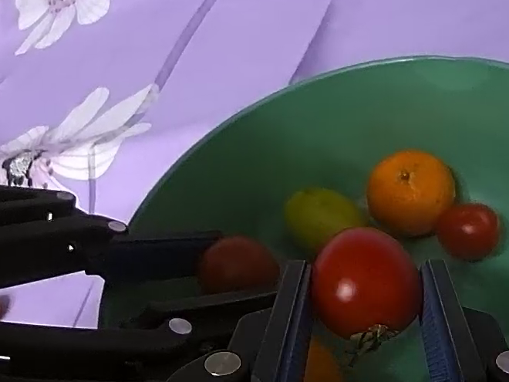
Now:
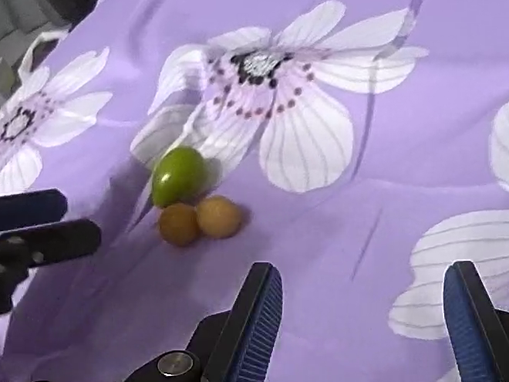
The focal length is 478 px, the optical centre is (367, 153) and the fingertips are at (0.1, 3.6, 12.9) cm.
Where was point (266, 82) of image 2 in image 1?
[25, 182]
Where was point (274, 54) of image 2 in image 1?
[31, 154]
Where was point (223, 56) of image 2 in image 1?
out of view
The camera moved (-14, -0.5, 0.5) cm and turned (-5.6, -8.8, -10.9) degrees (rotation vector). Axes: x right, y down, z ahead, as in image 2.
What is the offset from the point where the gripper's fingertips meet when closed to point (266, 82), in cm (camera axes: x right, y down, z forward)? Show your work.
In image 1: (25, 182)
Lens distortion: too large to triangulate
Depth ≈ 33.1 cm
Right of the camera = (x - centre x) * depth / focal length = (266 - 367) * 33.1 / 478 = -7.0 cm
Down from the camera = (y - centre y) * depth / focal length = (82 - 153) * 33.1 / 478 = -4.9 cm
From the fingertips = (right, down, depth) - fingertips = (-7.0, -4.9, 33.1) - (0.1, 3.6, 12.9) = (-7.1, -8.5, 20.2) cm
Between the fingers? no
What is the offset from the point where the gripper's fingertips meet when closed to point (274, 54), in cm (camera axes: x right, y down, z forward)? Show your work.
In image 1: (31, 154)
Lens distortion: too large to triangulate
Depth ≈ 33.5 cm
Right of the camera ≈ -6.7 cm
Down from the camera ≈ -7.1 cm
From the fingertips = (right, down, depth) - fingertips = (-6.7, -7.1, 33.5) - (0.1, 3.6, 12.9) = (-6.8, -10.7, 20.6) cm
Between the fingers? no
